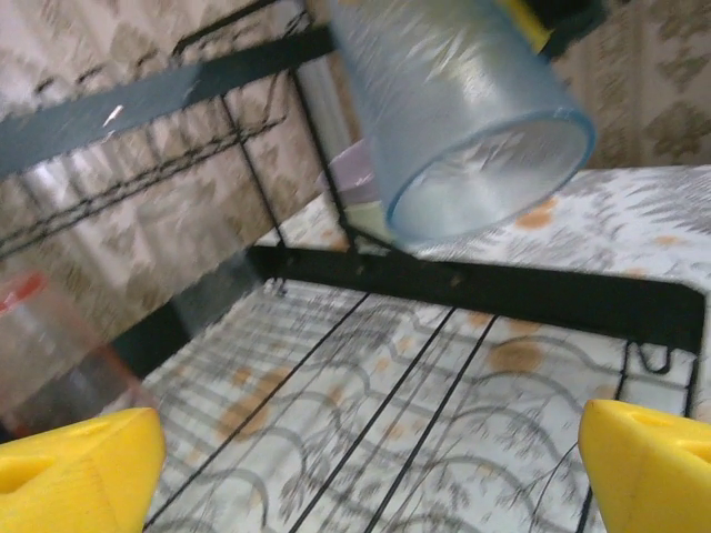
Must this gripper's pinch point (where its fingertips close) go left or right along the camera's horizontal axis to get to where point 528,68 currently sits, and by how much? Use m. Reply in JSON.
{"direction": "right", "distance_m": 0.055}

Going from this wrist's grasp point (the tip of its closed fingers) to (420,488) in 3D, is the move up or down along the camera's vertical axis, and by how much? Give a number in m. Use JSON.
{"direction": "down", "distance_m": 0.098}

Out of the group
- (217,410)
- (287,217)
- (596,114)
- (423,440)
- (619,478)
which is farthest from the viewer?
(287,217)

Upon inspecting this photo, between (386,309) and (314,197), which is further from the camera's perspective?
(314,197)

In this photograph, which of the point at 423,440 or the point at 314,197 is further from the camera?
the point at 314,197

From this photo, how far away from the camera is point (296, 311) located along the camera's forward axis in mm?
467

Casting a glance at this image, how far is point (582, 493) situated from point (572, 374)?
0.281 ft

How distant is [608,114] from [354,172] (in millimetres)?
339

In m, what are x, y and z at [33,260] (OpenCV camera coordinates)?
(-0.372, -0.008, 0.490)

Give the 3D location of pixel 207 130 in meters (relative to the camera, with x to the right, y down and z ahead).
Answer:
(-0.228, -0.205, 0.645)

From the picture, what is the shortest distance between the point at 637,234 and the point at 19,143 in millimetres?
462

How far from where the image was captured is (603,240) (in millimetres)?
414

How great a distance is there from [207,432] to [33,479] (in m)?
0.311

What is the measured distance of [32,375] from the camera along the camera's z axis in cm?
27.8

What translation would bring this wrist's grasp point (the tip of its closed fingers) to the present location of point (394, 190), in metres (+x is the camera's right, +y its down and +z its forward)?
(0.011, -0.062, 0.063)

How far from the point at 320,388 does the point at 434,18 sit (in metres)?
0.282

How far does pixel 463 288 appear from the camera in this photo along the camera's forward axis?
0.354 m

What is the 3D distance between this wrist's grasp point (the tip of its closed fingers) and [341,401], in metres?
0.253

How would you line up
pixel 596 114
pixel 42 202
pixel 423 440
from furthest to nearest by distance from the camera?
pixel 596 114 > pixel 42 202 > pixel 423 440

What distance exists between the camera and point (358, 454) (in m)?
0.290

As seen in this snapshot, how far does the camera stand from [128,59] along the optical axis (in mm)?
549

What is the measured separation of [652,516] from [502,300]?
0.270m

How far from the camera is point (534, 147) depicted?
16.8cm

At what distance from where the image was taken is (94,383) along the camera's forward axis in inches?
12.37

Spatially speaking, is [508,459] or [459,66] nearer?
[459,66]

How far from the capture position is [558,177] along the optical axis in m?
0.172

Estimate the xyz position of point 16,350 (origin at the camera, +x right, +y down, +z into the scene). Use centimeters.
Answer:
(-21.6, 5.2, 27.0)
